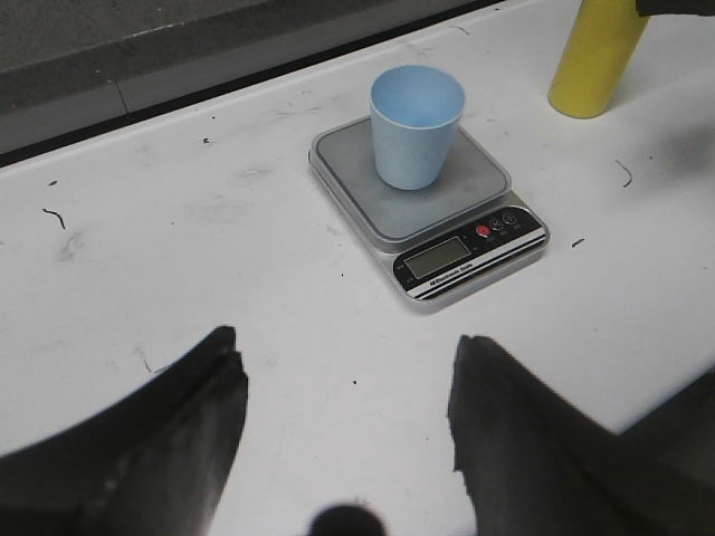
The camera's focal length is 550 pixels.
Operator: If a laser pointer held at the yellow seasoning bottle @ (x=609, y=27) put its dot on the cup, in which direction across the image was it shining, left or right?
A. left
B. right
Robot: A
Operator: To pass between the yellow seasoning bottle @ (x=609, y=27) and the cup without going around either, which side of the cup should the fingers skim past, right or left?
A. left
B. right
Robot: B
